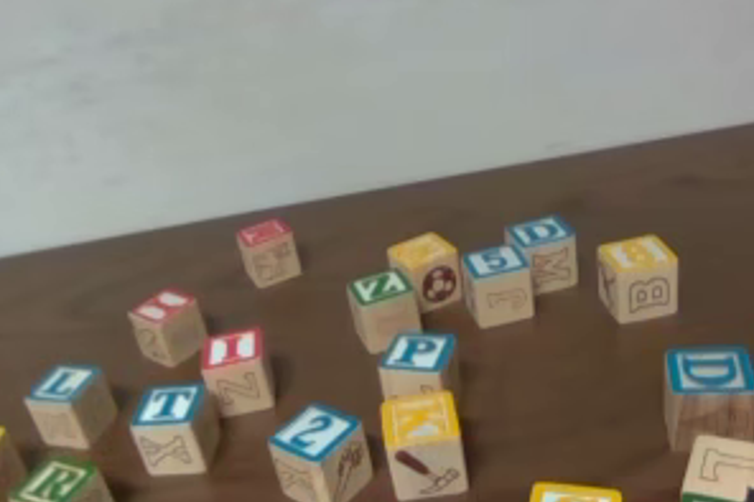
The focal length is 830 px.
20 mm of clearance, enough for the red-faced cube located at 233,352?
no

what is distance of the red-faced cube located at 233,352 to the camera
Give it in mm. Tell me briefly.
Looks like 410 mm.

